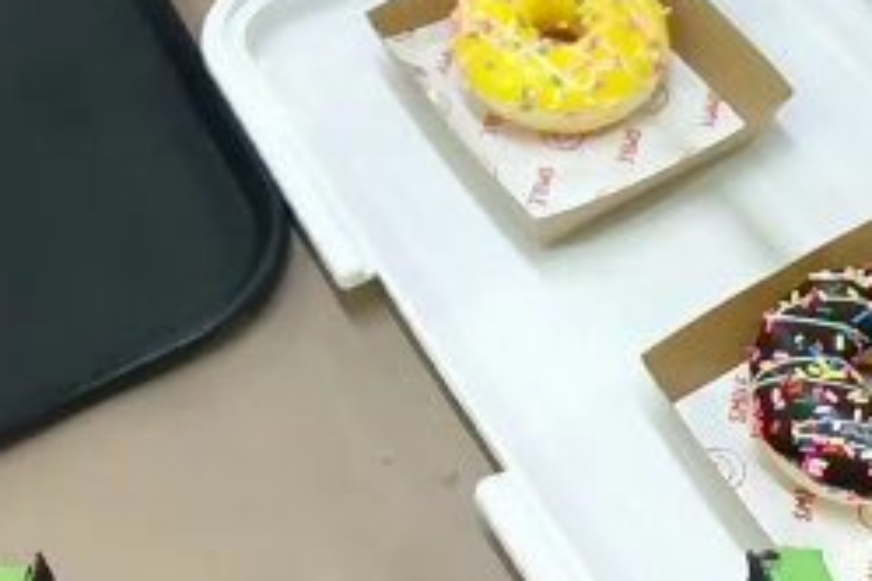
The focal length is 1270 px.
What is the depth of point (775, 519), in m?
0.41
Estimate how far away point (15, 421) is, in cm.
46.2
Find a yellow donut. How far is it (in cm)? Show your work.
Position in the image: (558, 33)
Edges: (453, 42), (667, 42)
Size in pixels = 667 - 453 = 214 px
Real size ≈ 9.1 cm
Depth = focal length * real size / size in pixels = 1270 * 9.1 / 214 = 54.0 cm
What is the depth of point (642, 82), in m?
0.52
